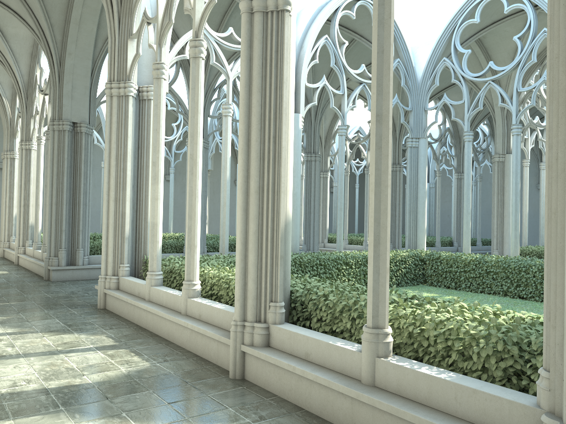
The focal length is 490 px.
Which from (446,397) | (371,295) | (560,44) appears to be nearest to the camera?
(560,44)

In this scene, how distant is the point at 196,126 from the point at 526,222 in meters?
15.1

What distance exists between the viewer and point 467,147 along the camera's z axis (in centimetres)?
1271

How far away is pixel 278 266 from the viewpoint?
5024mm

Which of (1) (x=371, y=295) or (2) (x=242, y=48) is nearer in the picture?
(1) (x=371, y=295)

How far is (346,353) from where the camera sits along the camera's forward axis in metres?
4.10

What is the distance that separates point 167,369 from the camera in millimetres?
5307

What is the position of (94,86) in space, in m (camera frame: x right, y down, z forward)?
(-5.04, -3.37, 13.14)

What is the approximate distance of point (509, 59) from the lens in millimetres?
15687

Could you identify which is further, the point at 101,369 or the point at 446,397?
the point at 101,369

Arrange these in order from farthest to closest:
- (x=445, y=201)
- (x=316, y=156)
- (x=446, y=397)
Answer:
1. (x=445, y=201)
2. (x=316, y=156)
3. (x=446, y=397)

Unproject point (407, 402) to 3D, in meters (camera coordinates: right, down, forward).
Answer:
(0.89, 1.37, 3.51)

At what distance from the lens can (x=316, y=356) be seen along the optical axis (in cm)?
440

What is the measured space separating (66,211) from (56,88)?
3.16 meters

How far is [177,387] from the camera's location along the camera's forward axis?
15.6 feet

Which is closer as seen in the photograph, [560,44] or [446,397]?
[560,44]

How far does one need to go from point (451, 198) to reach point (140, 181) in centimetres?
2759

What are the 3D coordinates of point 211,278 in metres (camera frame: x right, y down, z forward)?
(-1.02, 0.96, 7.05)

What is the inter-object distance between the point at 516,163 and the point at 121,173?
29.4 ft

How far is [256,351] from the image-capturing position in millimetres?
4814

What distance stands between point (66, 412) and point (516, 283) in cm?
938

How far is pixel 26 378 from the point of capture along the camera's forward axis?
4919 mm

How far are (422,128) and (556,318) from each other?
11711mm
